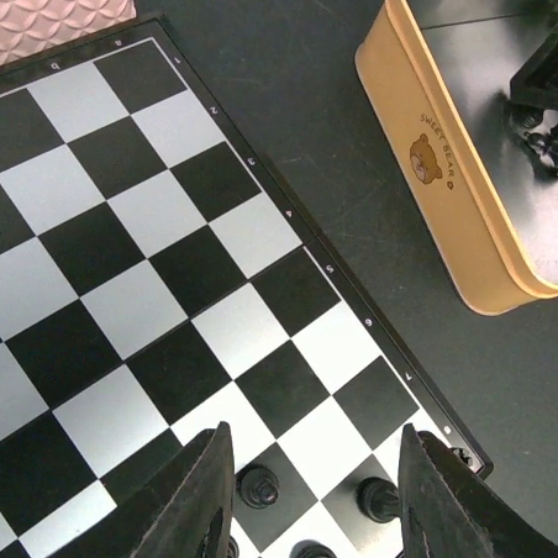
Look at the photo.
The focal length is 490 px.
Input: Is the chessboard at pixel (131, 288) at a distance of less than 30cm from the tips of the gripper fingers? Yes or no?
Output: Yes
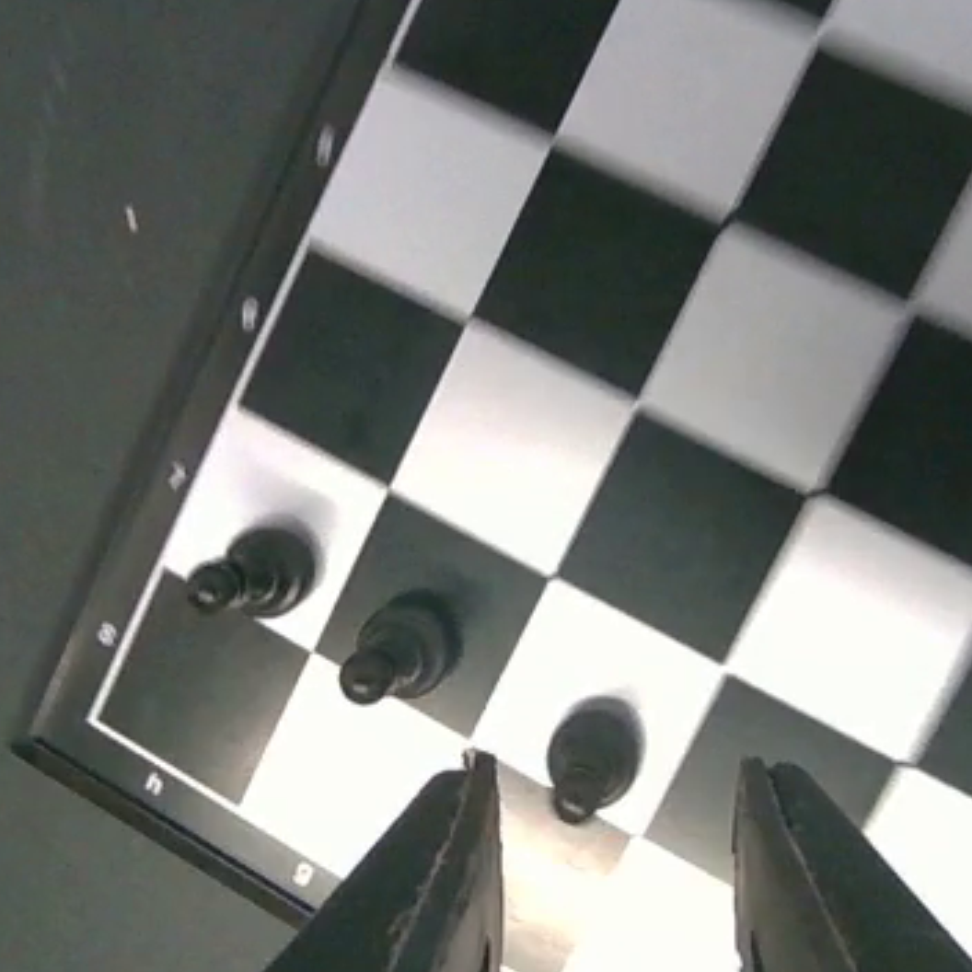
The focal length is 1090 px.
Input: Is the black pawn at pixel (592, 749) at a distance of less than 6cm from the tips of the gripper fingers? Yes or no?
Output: No
